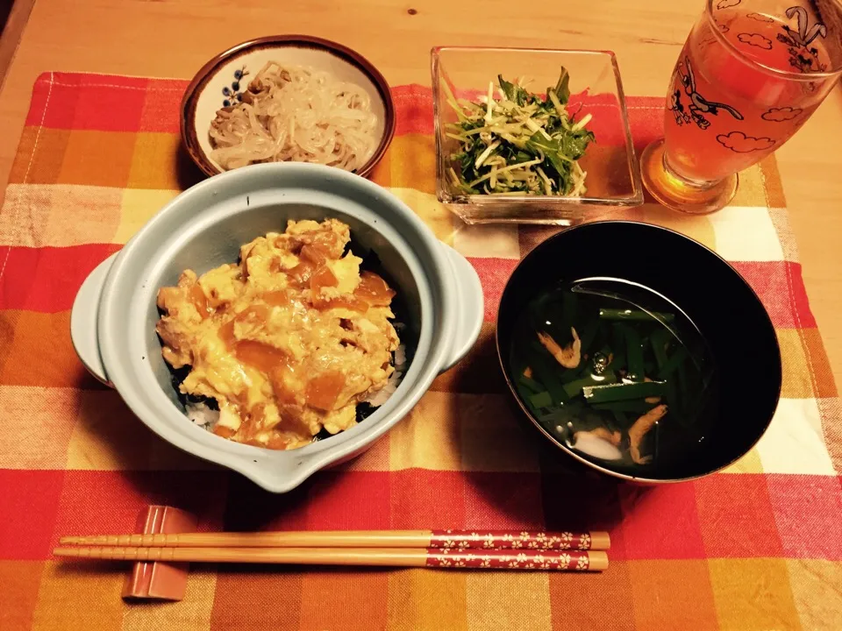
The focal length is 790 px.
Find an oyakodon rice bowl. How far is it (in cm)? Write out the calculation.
Pixel: (218, 244)
Edges: (71, 328), (474, 275)
Apparent size = sqrt((474 - 71)^2 + (328 - 275)^2) = 406 px
True size ≈ 16.0 cm
Depth = focal length * true size / apparent size = 790 * 16.0 / 406 = 31.1 cm
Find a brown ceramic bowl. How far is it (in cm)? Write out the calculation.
Pixel: (281, 51)
Edges: (184, 96), (382, 77)
Apparent size = sqrt((382 - 184)^2 + (96 - 77)^2) = 199 px
True size ≈ 10.1 cm
Depth = focal length * true size / apparent size = 790 * 10.1 / 199 = 40.1 cm
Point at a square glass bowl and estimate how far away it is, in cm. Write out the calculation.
Pixel: (583, 101)
Edges: (432, 76), (641, 185)
Apparent size = sqrt((641 - 432)^2 + (185 - 76)^2) = 236 px
True size ≈ 12.2 cm
Depth = focal length * true size / apparent size = 790 * 12.2 / 236 = 40.8 cm
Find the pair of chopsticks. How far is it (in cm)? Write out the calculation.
Pixel: (356, 548)
Edges: (58, 548), (606, 552)
Apparent size = sqrt((606 - 58)^2 + (552 - 548)^2) = 548 px
True size ≈ 21.9 cm
Depth = focal length * true size / apparent size = 790 * 21.9 / 548 = 31.6 cm
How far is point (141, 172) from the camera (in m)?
0.401
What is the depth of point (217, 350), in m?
0.313
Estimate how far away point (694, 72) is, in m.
0.353
